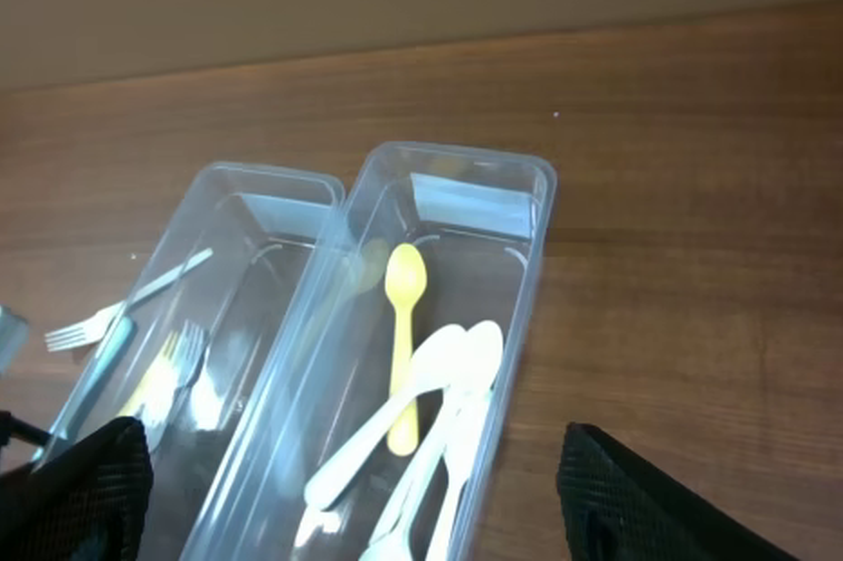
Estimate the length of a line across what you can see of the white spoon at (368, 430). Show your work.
Physical size ≈ 15.5 cm
Edges: (304, 491), (467, 340)
Size in the image = sqrt((467 - 304)^2 + (491 - 340)^2) = 222 px
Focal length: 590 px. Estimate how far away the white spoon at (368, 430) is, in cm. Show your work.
Distance = focal length * physical size / size in the image = 590 * 15.5 / 222 = 41.2 cm
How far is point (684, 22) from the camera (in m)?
0.523
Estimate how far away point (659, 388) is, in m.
0.377
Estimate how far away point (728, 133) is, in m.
0.455
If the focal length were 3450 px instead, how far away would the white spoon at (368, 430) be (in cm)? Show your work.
Distance = focal length * physical size / size in the image = 3450 * 15.5 / 222 = 240.9 cm
